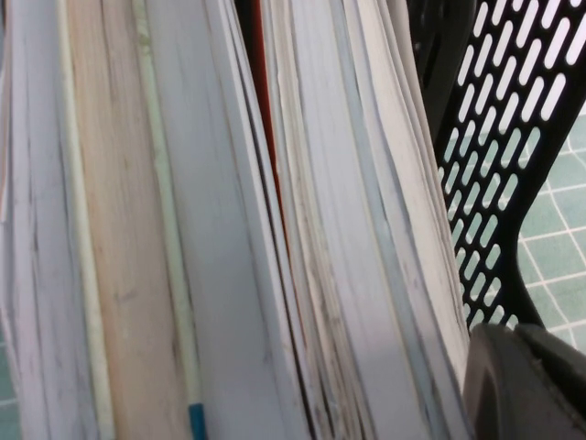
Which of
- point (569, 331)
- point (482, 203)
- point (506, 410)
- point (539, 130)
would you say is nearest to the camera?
point (506, 410)

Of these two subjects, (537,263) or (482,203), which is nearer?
(482,203)

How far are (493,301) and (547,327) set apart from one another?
0.122 metres

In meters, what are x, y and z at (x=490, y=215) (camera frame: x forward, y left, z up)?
(0.388, -0.135, 0.007)

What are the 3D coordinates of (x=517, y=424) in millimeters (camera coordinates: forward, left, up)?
(76, -30, -27)

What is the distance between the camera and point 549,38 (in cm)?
31.2

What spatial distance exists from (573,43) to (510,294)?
0.164 m

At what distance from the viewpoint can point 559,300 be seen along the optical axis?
19.68 inches

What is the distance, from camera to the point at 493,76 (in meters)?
0.359

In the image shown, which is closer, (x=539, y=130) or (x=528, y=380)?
(x=528, y=380)

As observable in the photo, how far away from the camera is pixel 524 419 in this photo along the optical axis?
0.078 m

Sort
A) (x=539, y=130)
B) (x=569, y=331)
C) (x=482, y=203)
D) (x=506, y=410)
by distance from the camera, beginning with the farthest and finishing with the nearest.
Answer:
(x=569, y=331), (x=482, y=203), (x=539, y=130), (x=506, y=410)

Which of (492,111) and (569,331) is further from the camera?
(569,331)

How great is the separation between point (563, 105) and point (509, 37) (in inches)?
2.28

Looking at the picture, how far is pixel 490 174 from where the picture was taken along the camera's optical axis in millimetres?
378

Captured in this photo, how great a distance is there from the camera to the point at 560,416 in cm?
7.8

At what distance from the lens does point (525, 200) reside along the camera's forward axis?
1.160 ft

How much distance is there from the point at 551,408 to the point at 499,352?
0.058ft

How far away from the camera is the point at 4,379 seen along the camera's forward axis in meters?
0.390

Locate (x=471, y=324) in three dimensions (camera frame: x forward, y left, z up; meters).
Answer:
(0.435, -0.137, -0.076)

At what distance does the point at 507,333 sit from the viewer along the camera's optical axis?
0.108 m

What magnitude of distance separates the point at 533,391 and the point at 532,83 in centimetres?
28.6

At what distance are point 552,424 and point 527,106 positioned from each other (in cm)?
29.9
